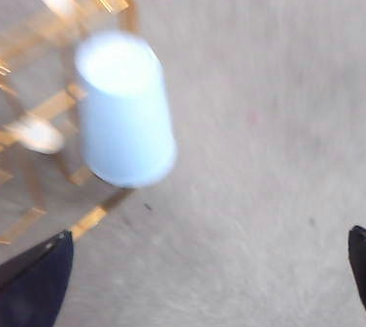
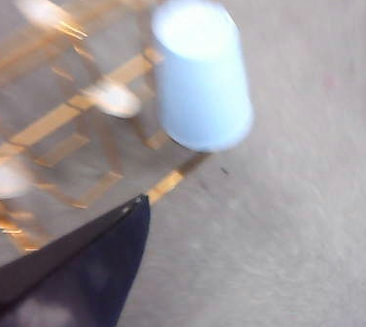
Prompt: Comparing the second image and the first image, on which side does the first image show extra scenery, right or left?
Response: Right.

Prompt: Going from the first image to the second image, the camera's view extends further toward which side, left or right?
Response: Left.

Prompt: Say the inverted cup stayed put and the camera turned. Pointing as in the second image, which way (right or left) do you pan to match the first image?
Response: Right.

